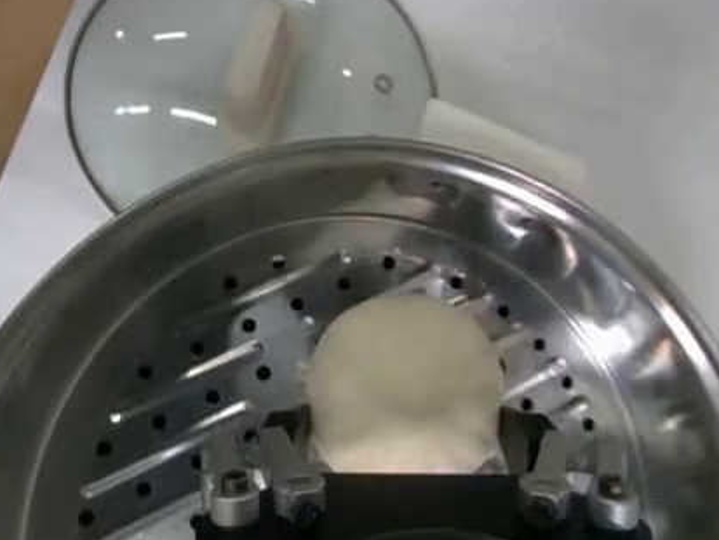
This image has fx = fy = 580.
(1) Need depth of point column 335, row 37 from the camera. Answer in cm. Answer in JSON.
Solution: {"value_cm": 48.6}
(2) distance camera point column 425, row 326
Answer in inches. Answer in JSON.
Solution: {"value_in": 9.6}
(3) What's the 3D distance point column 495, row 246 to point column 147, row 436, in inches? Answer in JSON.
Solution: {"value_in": 6.8}
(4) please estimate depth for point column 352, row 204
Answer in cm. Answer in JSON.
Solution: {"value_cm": 25.3}
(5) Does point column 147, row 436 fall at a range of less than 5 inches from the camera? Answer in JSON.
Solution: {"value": false}
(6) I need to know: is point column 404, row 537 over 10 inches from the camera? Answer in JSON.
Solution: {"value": false}
